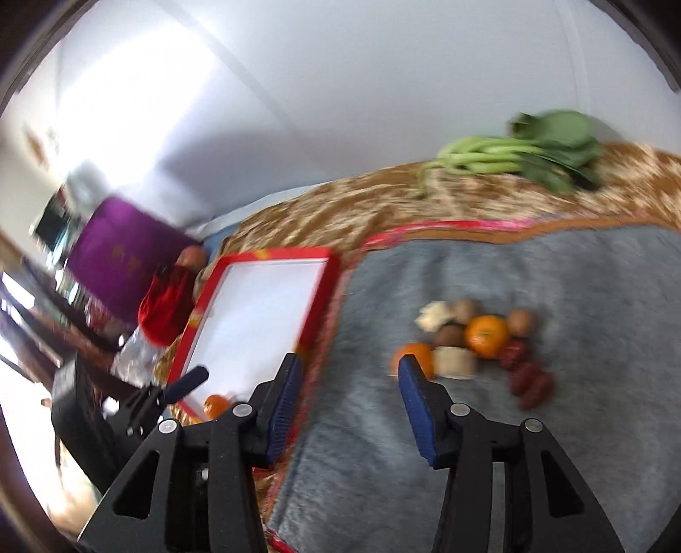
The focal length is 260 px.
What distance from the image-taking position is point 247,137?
0.36 m

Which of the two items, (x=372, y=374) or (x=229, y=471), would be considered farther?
(x=372, y=374)

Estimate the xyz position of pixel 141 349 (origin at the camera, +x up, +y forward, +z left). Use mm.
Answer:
(-136, 470, 489)

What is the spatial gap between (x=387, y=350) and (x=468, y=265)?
10.6 cm

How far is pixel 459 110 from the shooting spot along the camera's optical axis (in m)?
0.23

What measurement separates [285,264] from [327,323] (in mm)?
135

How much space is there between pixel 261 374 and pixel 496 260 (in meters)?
0.28

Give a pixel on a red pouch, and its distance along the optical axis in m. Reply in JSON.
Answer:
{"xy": [170, 302], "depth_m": 0.407}

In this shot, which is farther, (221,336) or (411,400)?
(221,336)

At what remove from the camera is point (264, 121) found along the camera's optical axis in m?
0.33

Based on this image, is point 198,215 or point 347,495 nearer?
point 347,495

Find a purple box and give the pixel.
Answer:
[119,264]

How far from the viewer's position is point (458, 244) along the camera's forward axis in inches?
8.82

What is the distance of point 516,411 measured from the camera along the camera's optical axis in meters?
0.15

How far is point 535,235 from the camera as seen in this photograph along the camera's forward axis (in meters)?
0.18

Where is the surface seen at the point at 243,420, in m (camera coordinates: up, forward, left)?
(-0.039, 0.069, 0.032)

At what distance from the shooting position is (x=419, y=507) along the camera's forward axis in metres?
0.14

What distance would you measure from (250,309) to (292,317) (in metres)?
0.09

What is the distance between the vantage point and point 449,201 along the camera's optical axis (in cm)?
25.5
